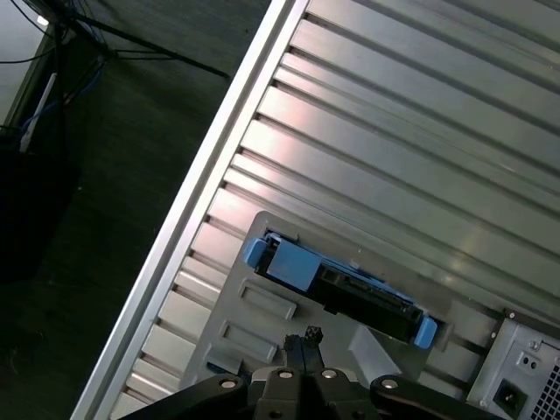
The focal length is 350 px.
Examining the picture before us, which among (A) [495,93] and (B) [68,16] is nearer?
(A) [495,93]

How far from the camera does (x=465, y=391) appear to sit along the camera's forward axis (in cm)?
34.9

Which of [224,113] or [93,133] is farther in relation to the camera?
[93,133]

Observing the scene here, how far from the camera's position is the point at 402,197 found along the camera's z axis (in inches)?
14.03

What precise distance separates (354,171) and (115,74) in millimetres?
1172

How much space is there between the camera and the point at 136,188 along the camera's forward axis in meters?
1.20

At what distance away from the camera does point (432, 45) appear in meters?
0.36

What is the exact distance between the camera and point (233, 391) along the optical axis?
10.3 cm

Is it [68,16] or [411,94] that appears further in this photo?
[68,16]

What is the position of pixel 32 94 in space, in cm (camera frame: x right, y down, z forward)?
(-80.6, -39.1, 111.5)

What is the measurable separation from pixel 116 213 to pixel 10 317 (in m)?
0.52

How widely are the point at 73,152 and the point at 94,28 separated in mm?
420

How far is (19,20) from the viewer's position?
3.533 feet

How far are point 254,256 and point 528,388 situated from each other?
0.28 metres

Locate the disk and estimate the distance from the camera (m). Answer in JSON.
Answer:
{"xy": [338, 288], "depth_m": 0.203}

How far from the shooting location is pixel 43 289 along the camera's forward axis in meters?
1.19

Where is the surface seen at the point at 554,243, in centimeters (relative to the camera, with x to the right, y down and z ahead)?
(28.1, 3.0, 35.0)

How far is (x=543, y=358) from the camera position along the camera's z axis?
297mm
